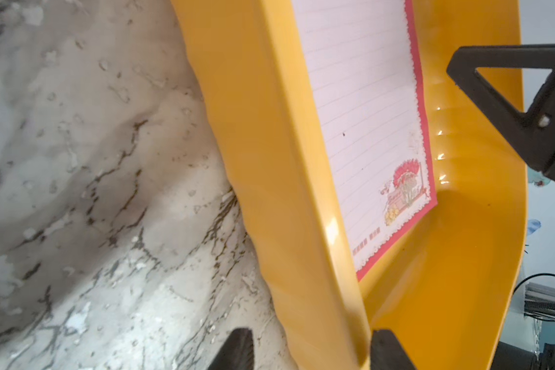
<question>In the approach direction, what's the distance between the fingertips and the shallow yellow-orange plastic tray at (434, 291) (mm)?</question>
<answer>116 mm</answer>
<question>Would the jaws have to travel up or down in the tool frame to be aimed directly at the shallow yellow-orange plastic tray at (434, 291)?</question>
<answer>Down</answer>
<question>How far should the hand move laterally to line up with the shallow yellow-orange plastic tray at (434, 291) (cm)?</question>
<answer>Right by 9 cm</answer>
